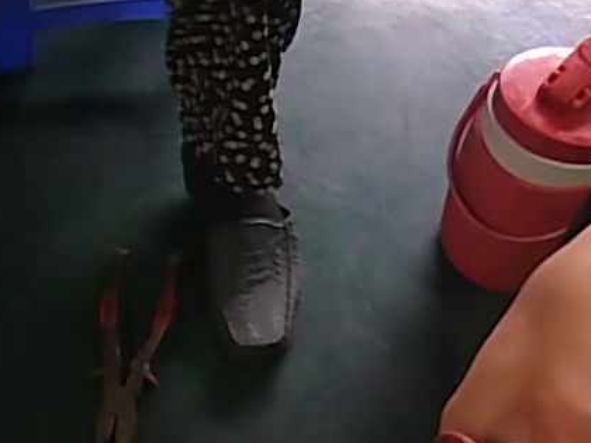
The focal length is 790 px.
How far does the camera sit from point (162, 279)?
2.301 feet

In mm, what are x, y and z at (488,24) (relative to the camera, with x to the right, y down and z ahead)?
(235, -240, 977)

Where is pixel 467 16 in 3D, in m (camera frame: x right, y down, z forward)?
(0.210, -0.252, 0.980)

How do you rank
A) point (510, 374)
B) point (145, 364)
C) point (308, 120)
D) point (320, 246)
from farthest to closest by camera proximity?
point (308, 120) > point (320, 246) > point (145, 364) > point (510, 374)

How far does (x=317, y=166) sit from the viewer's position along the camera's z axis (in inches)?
31.91

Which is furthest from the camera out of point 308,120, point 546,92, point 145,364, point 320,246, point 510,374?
point 308,120

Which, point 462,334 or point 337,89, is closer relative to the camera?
point 462,334

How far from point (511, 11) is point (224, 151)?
52.5 cm

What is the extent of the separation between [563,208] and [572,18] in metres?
0.456

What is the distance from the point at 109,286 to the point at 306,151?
0.246 m

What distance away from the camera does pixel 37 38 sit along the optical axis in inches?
34.05

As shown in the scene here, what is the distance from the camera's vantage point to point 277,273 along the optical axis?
27.34 inches

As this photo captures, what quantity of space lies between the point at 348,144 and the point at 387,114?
0.225ft

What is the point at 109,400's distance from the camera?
2.099 ft

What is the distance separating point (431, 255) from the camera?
2.431 ft

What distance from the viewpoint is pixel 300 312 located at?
2.311ft

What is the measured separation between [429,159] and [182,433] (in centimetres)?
39.1

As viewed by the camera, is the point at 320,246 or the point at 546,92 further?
the point at 320,246

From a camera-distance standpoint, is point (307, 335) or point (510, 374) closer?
point (510, 374)

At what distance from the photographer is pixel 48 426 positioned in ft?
2.045

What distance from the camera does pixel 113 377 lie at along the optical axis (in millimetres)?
652

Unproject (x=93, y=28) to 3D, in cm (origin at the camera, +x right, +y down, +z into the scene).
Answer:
(-22.6, -21.6, 86.9)

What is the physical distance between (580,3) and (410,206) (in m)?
0.401
